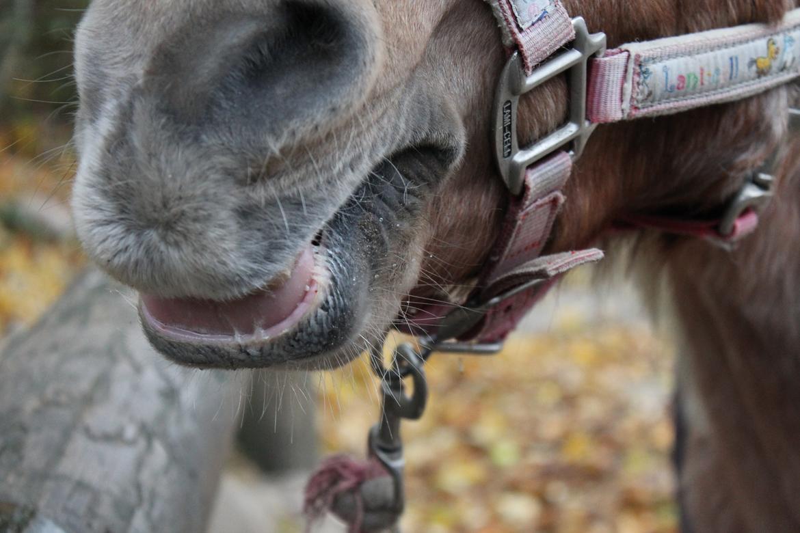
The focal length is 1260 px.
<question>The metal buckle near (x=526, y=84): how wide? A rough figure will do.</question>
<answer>About 4 cm</answer>
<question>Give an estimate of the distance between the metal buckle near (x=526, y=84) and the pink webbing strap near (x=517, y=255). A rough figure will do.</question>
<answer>About 8 cm</answer>
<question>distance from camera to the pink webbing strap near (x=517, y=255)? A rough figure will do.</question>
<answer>About 48 cm</answer>
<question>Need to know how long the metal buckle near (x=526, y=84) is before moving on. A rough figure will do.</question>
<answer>About 6 cm</answer>
